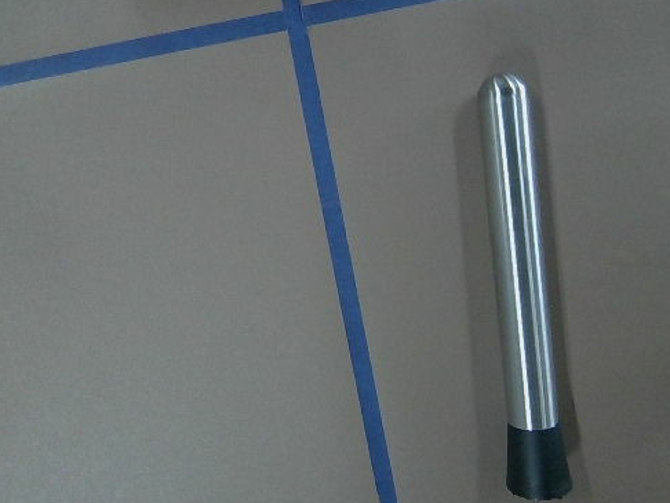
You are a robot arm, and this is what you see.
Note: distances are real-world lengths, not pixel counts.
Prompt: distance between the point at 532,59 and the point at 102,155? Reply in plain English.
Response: Straight-line distance, the point at 532,59 to the point at 102,155: 0.220 metres.

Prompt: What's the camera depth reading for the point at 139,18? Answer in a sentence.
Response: The camera is separated from the point at 139,18 by 0.312 metres.

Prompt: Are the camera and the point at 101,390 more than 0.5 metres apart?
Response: No

